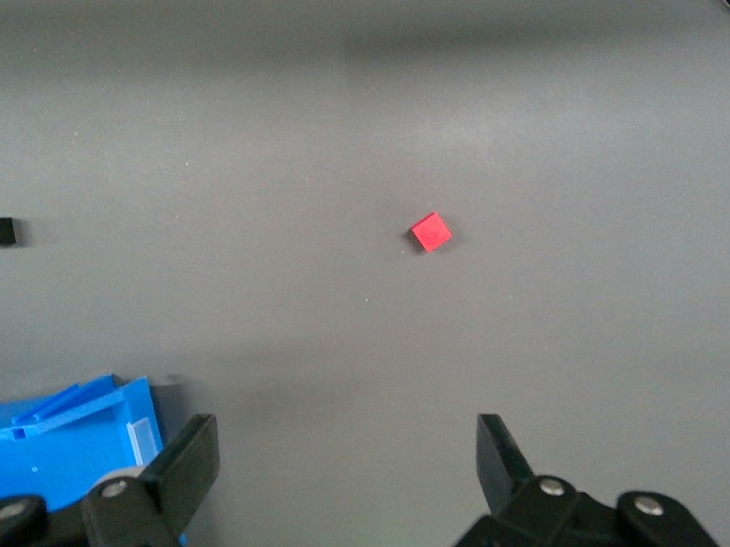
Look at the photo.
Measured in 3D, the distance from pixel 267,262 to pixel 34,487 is 47.7 cm.
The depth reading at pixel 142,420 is 56.5 cm.
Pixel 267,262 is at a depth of 58.5 cm.
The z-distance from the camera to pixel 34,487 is 63.4 cm.
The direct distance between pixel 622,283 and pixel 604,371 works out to 12.1 cm.
